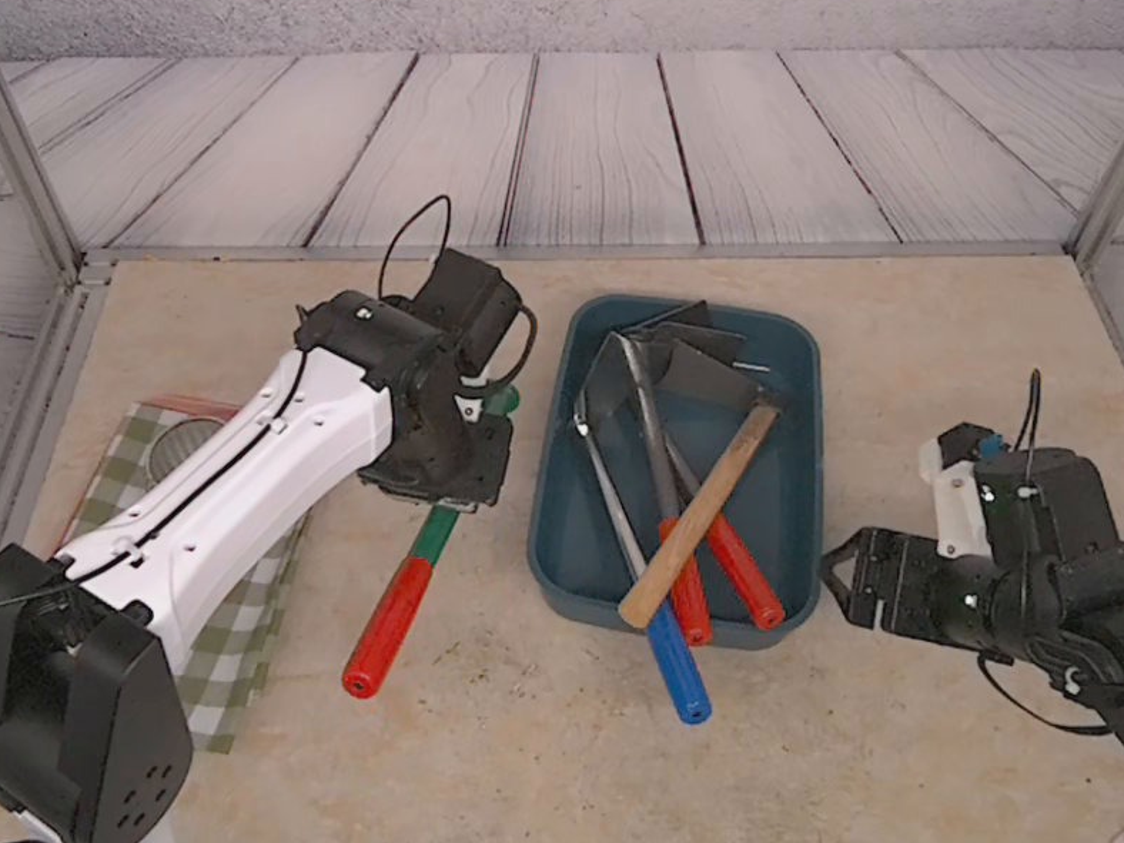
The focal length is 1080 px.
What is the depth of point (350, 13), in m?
1.047
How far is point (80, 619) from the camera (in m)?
0.491
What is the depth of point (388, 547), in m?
0.995
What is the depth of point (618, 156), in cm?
117.4
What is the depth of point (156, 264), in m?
1.252
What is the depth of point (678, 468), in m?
0.972
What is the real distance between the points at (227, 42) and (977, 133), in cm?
79.2
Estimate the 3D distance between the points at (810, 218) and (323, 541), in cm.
66.0
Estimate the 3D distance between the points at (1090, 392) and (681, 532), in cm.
52.4
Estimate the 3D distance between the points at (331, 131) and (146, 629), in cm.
76.2
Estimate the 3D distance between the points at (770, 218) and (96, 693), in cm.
96.9
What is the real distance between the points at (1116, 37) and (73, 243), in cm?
113.6
